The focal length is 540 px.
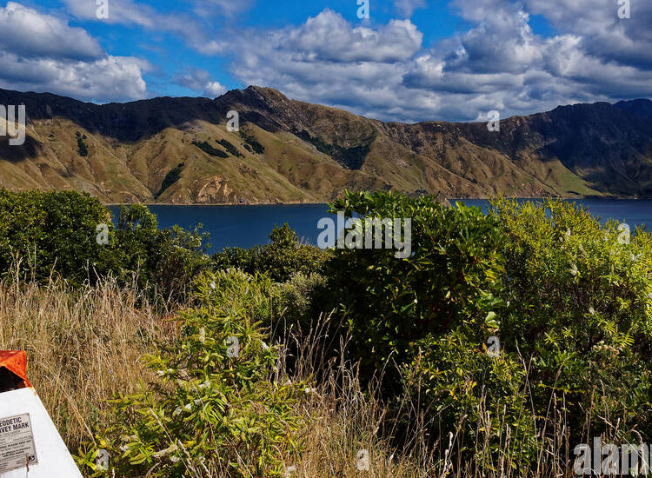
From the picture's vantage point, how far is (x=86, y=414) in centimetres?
397

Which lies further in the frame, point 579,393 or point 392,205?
point 392,205

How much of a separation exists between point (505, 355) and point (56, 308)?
5.00 m

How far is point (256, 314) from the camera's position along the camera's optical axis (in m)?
6.81

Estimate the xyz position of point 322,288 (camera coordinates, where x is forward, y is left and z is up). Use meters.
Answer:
(6.40, 0.03, -0.60)

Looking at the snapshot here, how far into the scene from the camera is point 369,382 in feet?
16.2

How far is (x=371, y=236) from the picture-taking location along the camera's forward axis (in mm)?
5755

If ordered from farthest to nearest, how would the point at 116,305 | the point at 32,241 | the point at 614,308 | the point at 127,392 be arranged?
the point at 32,241 > the point at 116,305 > the point at 614,308 > the point at 127,392

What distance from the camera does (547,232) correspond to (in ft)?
20.4

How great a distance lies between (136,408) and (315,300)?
3.49 meters

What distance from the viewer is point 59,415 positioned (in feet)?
13.3

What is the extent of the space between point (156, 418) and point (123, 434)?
0.32 m

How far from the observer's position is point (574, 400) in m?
4.77

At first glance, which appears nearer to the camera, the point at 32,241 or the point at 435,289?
the point at 435,289

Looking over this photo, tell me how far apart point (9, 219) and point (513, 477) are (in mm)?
17108

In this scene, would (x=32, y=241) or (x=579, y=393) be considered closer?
(x=579, y=393)

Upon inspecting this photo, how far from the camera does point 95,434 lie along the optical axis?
11.7 feet

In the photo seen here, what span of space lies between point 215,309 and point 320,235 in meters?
2.47

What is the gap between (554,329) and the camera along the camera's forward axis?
16.7 feet

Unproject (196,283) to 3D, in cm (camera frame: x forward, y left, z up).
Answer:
(634, 148, -53)

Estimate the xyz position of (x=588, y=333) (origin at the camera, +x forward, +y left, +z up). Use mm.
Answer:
(4997, -2539, -913)

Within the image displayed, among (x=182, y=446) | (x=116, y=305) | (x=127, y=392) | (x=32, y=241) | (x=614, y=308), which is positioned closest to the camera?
(x=182, y=446)

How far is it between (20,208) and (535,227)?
56.0 ft
